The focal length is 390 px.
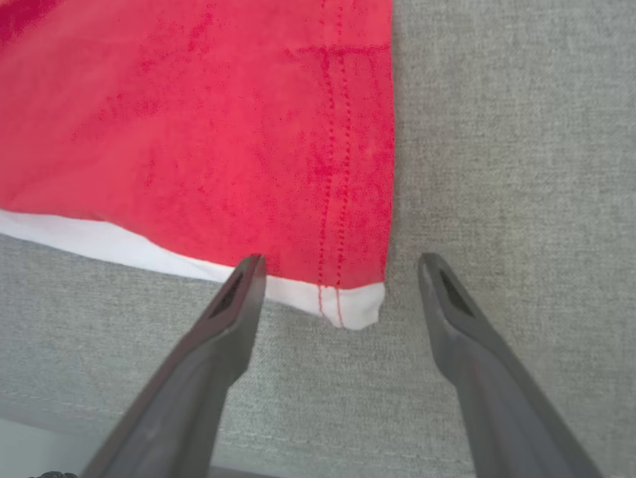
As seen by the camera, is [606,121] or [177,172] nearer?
[606,121]

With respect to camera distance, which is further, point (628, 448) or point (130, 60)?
point (130, 60)

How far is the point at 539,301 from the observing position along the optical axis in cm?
10.1

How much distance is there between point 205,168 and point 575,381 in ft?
0.42

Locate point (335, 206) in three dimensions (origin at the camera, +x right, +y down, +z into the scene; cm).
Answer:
(0.5, -0.9, 10.5)

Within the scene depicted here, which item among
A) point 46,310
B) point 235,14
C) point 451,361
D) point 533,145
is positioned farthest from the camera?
point 46,310

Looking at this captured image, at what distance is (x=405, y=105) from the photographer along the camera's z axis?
112 mm

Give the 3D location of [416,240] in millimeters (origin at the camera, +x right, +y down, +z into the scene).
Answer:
(28, 1, 109)

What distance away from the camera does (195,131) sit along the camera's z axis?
12.9cm

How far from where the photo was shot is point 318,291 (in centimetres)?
10.7

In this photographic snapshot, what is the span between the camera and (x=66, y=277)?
146mm

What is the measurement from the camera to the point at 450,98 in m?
0.11

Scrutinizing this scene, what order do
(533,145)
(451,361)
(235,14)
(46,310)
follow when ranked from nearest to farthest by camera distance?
(451,361)
(533,145)
(235,14)
(46,310)

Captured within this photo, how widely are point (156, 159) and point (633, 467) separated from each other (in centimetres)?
17.2

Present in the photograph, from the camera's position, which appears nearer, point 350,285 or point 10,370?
point 350,285

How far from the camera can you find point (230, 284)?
0.310 ft

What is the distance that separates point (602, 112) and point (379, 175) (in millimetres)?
63

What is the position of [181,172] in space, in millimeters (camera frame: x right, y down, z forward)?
(-44, -22, 128)

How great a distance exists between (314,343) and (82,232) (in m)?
0.09

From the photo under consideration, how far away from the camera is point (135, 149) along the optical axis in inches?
5.23

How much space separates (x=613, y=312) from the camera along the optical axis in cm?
9.7

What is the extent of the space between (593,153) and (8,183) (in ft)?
0.63

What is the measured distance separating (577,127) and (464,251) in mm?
46
